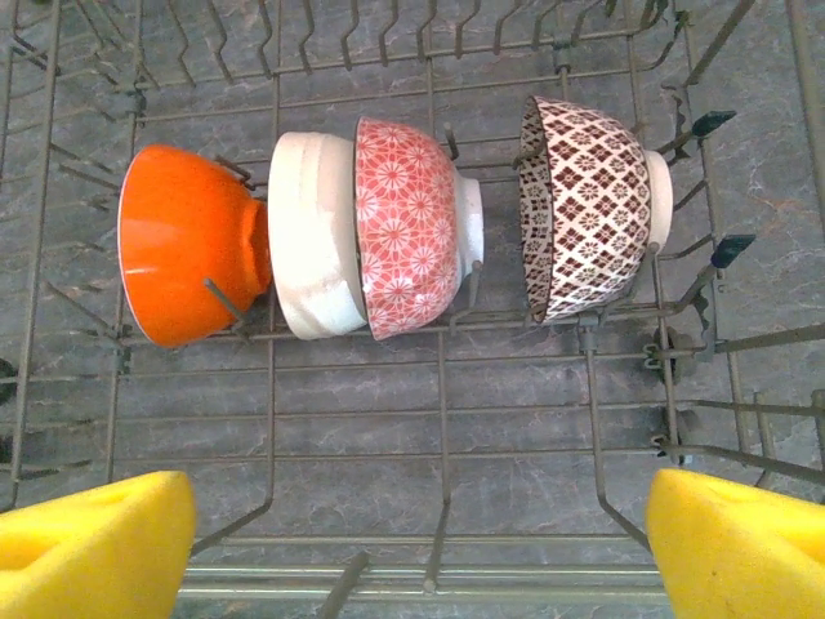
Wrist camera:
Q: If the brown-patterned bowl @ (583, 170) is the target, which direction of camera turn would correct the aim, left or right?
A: right
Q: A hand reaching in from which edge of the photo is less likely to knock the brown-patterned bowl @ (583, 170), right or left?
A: left
